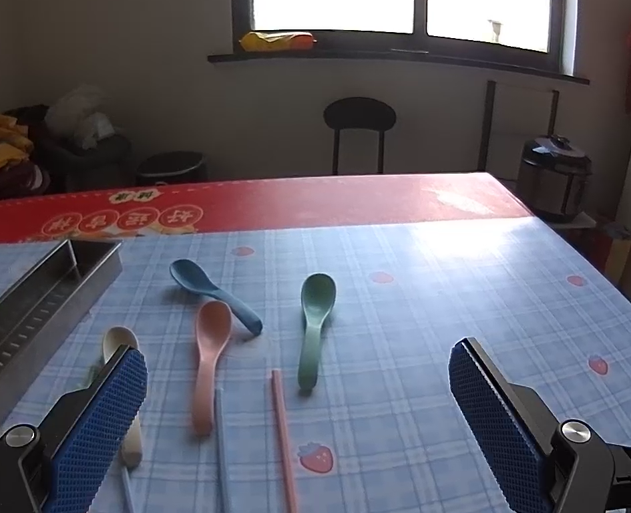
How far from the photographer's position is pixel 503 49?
1.457m

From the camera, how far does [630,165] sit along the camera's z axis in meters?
1.457

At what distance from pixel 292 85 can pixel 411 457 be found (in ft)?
4.300

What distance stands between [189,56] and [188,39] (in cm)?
6.3

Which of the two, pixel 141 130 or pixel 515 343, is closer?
pixel 515 343

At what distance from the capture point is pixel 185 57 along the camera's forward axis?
4.096ft

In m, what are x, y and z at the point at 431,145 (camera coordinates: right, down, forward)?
(0.450, -0.423, 1.516)

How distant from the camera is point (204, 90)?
1.314 metres

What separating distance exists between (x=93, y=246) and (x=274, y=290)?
0.249 meters

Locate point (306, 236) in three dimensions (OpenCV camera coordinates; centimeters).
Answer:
(-1.3, -2.7, 57.4)

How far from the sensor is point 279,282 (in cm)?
47.9

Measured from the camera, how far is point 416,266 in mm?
509

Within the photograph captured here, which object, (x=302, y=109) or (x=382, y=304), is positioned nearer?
(x=382, y=304)

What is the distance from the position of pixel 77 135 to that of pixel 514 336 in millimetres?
1276

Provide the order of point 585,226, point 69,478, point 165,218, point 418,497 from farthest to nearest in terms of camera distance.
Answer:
point 585,226 → point 165,218 → point 418,497 → point 69,478

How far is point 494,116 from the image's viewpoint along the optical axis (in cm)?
148.1

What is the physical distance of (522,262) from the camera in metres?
0.512

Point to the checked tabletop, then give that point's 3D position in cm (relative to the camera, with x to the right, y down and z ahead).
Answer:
(435, 332), at (12.1, 7.7, 40.1)
